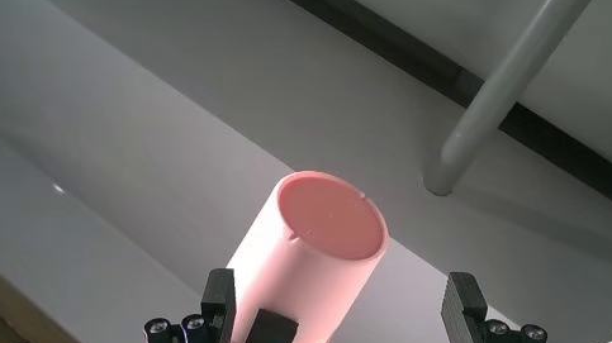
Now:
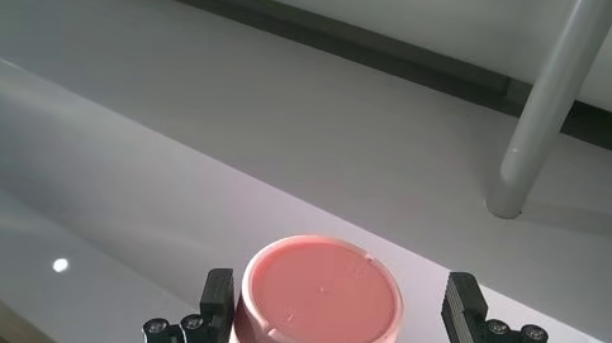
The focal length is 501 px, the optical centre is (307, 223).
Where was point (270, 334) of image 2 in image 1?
[293, 242]
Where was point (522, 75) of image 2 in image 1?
[475, 68]
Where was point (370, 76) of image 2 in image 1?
[337, 39]
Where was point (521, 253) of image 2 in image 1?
[445, 228]
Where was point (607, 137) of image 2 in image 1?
[534, 139]
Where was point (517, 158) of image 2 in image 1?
[459, 143]
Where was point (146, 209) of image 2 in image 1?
[92, 127]
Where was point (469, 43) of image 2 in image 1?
[434, 28]
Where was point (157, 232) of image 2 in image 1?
[99, 152]
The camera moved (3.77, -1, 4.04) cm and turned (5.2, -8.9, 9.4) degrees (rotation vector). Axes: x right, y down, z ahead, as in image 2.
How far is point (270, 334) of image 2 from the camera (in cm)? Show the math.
In image 1: (293, 242)
Lens distortion: small
With the camera's turn undone = (293, 242) rotated by (-5.2, 8.9, -9.4) degrees = (378, 284)
Disparity in x = 378 − 270 = 108 px
Pixels from centre = 378 − 307 = 71 px
Depth = (focal length × move right − pixels from centre × move ahead) ÷ disparity = (501 × 3.77 − 71 × 4.04) ÷ 108 = (1888.77 − 286.84) ÷ 108 = 1601.93 ÷ 108 = 14.8 cm
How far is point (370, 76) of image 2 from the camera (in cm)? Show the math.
In image 1: (337, 39)
Lens distortion: small
With the camera's turn undone = (337, 39) rotated by (-5.2, 8.9, -9.4) degrees = (387, 78)
Disparity in x = 387 − 370 = 17 px
Pixels from centre = 387 − 307 = 80 px
Depth = (focal length × move right − pixels from centre × move ahead) ÷ disparity = (501 × 3.77 − 80 × 4.04) ÷ 17 = (1888.77 − 323.2) ÷ 17 = 1565.57 ÷ 17 = 92.1 cm
